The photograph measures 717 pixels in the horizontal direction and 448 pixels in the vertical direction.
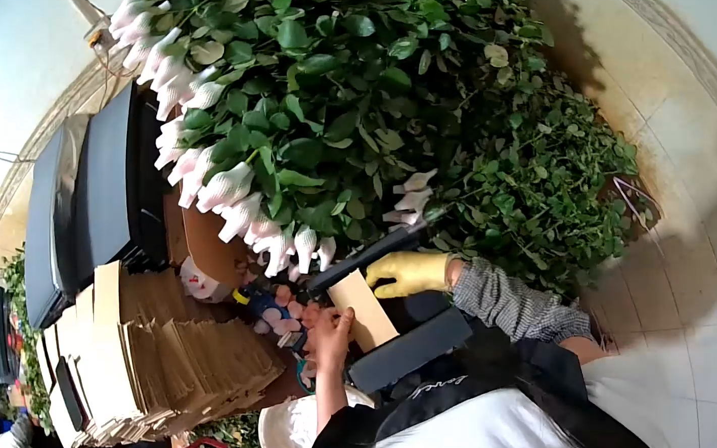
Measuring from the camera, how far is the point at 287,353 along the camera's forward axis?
2.343ft

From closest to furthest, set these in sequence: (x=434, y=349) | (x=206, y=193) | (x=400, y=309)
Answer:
(x=206, y=193) → (x=434, y=349) → (x=400, y=309)

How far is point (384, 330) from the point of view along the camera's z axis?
542 millimetres

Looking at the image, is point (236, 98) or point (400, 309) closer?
point (236, 98)

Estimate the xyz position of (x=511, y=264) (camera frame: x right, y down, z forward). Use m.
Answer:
(0.312, 0.081, 0.580)

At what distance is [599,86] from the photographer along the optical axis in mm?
741

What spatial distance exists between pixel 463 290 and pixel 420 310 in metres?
0.141

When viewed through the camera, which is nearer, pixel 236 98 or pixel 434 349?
pixel 236 98

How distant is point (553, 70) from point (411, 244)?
35.23 inches

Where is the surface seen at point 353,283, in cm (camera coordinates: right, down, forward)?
(-1.0, 11.0, 57.1)

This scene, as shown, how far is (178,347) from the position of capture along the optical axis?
438 millimetres

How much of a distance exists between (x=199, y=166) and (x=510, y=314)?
48.7cm

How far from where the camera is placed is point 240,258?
0.743 m

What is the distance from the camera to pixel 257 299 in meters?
0.748

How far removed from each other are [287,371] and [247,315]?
174 mm

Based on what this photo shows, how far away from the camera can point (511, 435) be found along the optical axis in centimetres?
19.2

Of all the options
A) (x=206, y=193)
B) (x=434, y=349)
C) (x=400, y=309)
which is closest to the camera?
(x=206, y=193)

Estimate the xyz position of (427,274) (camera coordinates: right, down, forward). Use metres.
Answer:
(0.104, 0.076, 0.461)

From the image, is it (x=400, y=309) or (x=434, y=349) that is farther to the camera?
(x=400, y=309)

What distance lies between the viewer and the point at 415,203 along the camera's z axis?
66.7 cm

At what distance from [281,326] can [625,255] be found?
1.377m

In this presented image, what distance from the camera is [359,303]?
22.18 inches

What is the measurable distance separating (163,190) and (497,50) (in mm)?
756
